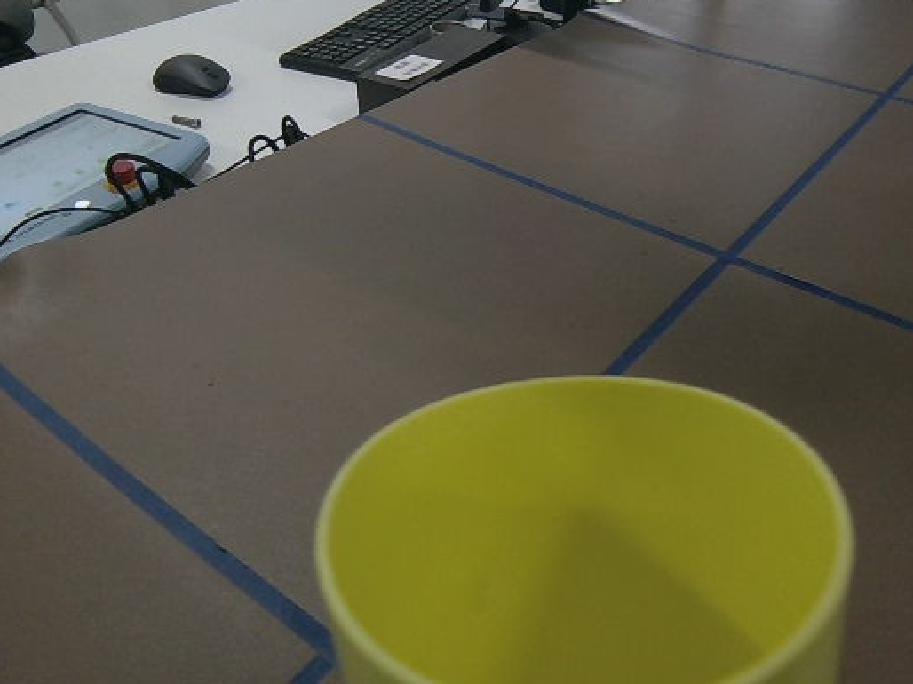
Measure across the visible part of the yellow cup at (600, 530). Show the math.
Real size: about 6.6 cm
Opposite edges: (317, 530), (851, 530)
Apparent size = 851 - 317 = 534 px
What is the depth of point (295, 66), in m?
1.175
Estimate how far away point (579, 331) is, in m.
0.547
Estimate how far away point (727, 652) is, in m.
0.121
